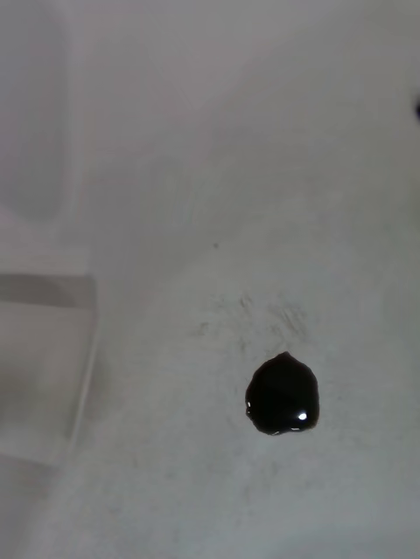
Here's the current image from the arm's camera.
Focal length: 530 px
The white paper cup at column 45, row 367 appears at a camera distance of 11 in.
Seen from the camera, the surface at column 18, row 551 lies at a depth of 10 in.
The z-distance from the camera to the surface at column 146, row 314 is 11 in.
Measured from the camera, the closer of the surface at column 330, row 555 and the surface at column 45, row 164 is the surface at column 45, row 164.
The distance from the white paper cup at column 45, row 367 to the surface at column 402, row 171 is 10 in.
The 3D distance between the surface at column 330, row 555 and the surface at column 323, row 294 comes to 6 in.
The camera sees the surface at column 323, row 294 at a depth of 13 in.
